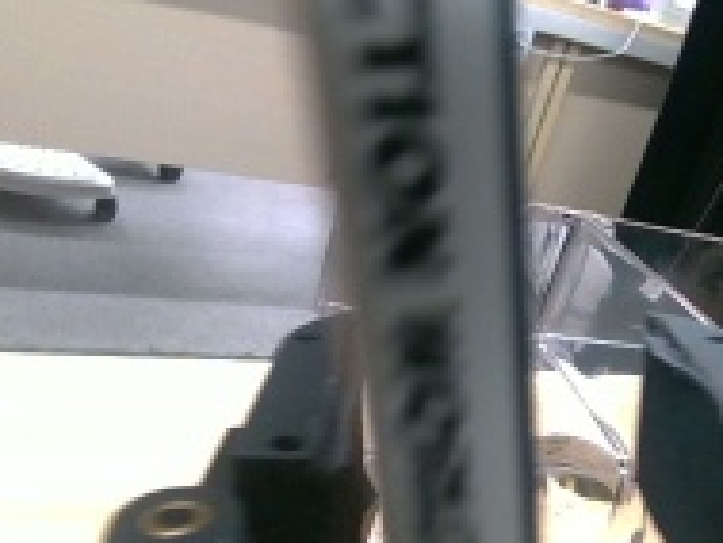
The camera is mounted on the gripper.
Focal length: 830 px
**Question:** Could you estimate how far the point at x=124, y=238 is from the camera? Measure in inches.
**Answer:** 71in

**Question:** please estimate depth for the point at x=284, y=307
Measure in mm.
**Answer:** 1701mm

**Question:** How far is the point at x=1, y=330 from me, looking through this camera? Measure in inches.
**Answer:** 55in

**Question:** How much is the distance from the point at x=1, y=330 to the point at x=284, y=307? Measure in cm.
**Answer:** 53cm

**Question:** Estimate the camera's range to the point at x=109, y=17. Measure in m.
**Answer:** 1.27m

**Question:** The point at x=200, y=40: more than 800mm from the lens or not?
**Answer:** Yes

